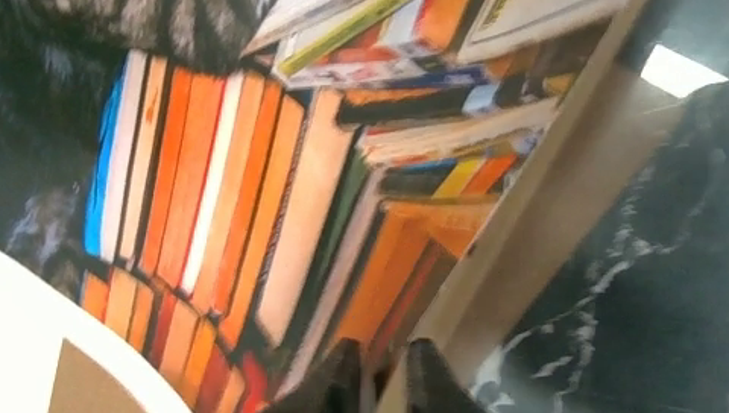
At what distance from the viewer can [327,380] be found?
0.111 metres

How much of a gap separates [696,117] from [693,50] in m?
0.016

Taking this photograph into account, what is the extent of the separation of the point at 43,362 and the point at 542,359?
22.5 centimetres

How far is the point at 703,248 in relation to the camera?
15.7 cm

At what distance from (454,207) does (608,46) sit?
59 mm

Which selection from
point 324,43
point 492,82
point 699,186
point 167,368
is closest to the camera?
point 699,186

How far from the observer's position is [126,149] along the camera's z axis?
25.4cm

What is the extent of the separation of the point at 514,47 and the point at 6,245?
9.38 inches

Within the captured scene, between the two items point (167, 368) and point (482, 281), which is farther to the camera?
point (167, 368)

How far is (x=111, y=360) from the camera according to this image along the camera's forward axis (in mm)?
271

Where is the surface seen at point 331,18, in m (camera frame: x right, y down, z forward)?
(-0.009, -0.055, 0.204)

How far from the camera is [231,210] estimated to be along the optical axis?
0.231 meters

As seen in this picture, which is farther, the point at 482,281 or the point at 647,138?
the point at 482,281

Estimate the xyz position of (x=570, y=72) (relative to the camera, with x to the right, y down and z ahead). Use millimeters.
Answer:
(53, -34, 171)

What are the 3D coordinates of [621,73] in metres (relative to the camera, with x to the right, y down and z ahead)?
(0.065, -0.033, 0.164)

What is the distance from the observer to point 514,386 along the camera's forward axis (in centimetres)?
18.5

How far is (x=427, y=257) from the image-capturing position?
0.641 ft

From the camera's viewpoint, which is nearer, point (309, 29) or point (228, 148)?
point (309, 29)

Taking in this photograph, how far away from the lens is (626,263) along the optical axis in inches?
6.57

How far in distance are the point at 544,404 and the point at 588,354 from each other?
0.020 metres

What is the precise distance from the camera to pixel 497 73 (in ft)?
0.592

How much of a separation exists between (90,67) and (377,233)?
133mm

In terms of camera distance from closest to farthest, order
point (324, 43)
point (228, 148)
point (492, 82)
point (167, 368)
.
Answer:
point (492, 82) < point (324, 43) < point (228, 148) < point (167, 368)
